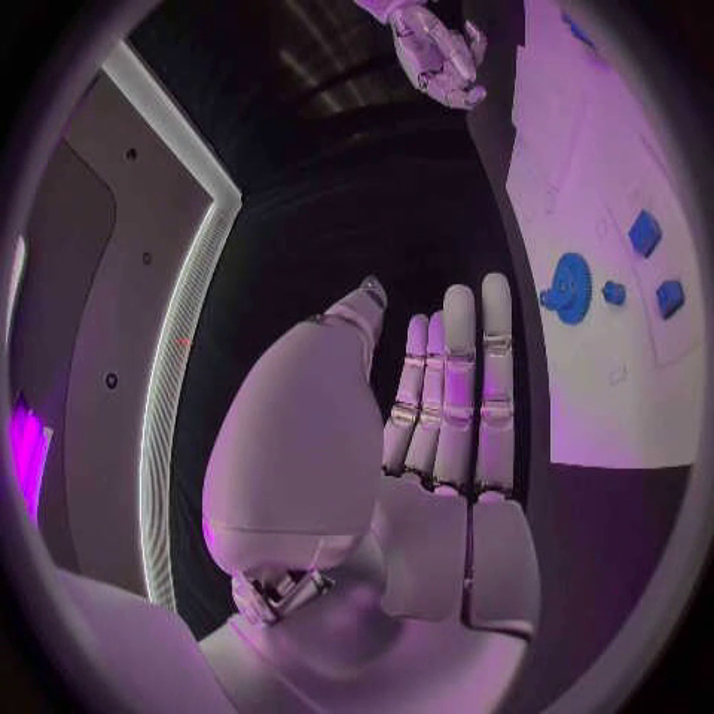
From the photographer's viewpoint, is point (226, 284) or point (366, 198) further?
point (226, 284)

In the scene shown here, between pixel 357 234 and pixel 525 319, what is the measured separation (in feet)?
2.376

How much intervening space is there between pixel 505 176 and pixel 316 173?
1.181 meters

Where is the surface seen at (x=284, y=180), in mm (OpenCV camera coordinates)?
(-555, -1049, 1210)

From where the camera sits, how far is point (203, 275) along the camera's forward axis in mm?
1331

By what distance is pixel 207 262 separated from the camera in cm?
135.0

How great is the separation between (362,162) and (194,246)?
1.400 m

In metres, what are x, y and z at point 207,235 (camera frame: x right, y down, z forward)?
(-1.289, -0.825, 1.294)

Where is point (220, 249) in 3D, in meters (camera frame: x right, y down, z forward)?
(-1.234, -0.770, 1.436)

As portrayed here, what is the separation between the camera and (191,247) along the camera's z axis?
3.892 feet

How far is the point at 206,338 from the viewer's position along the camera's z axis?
4.060 feet

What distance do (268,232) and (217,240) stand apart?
2.369 feet

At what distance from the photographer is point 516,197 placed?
0.220 meters

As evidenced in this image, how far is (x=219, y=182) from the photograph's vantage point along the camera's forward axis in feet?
4.017

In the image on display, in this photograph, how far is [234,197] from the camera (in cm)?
140.2

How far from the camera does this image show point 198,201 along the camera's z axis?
1.129 metres

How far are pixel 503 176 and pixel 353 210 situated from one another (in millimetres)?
724

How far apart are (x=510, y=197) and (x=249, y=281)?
1288mm

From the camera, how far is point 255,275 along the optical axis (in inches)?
42.74
